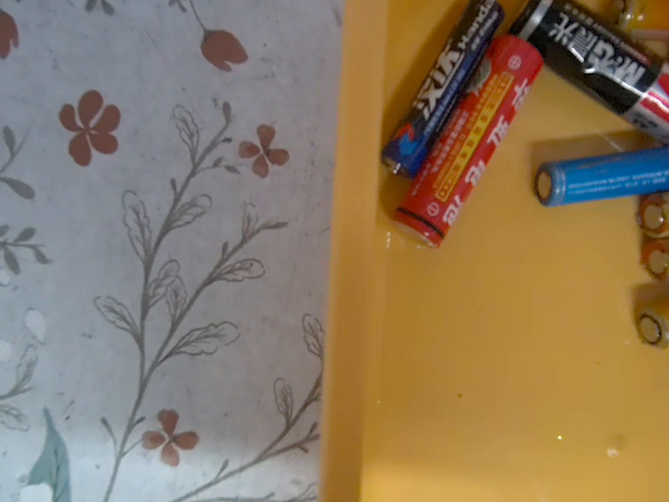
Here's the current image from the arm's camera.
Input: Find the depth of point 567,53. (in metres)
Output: Maybe 0.133 m.
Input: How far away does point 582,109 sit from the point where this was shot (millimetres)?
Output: Roughly 139 mm from the viewpoint.
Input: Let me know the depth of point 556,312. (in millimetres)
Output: Close to 135 mm.
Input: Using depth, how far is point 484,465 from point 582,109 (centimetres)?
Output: It comes to 9.0 cm.
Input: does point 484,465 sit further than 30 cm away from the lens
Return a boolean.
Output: False
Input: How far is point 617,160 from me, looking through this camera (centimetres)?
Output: The camera is 13.4 cm from point 617,160.
